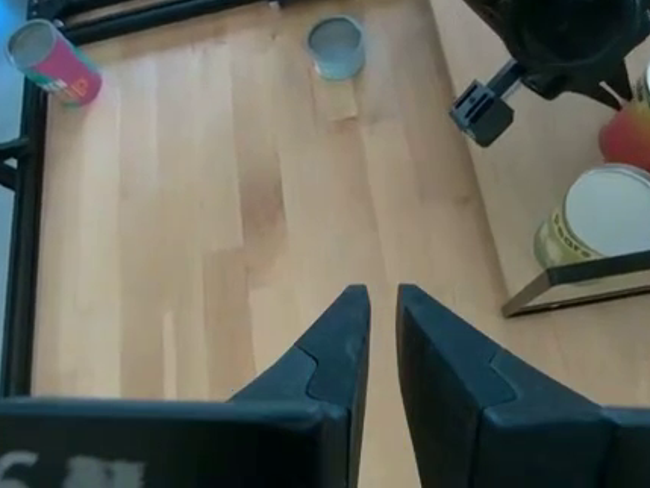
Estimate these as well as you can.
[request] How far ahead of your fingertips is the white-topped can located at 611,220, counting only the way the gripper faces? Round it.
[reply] About 21 centimeters along the axis.
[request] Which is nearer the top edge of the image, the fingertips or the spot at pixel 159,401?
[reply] The fingertips are closer to the top edge than the spot at pixel 159,401.
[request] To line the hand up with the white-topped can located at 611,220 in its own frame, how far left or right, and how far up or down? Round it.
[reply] In the gripper's frame, pointing the fingers straight at the white-topped can located at 611,220 calls for a shift of 17 centimeters right and 6 centimeters down.
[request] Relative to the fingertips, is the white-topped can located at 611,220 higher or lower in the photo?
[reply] The white-topped can located at 611,220 is higher in the photo.
